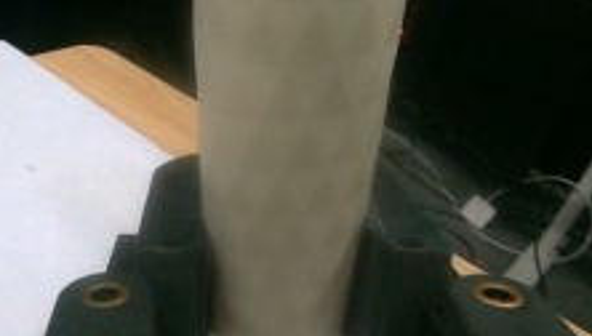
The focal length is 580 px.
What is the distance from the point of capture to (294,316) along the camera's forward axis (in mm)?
84

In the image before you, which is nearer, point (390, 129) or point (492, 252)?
point (492, 252)

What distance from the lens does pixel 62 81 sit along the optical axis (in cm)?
46.4

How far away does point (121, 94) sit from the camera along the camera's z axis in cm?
46.9

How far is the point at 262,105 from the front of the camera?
6.8 centimetres

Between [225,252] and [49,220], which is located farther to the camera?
[49,220]

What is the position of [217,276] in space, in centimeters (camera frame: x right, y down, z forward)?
(-1.2, 1.6, 8.5)

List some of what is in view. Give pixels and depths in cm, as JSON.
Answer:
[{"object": "cream brush handle", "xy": [302, 137], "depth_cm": 7.0}]

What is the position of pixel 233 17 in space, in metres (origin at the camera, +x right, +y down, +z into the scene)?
(-0.007, -0.017, 0.064)

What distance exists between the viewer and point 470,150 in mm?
1804

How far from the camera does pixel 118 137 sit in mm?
387

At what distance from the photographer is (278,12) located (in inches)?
2.46

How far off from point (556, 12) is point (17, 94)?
1451mm

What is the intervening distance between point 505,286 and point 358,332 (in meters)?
0.022

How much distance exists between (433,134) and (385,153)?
0.163 metres

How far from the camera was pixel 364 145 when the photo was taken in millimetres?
75
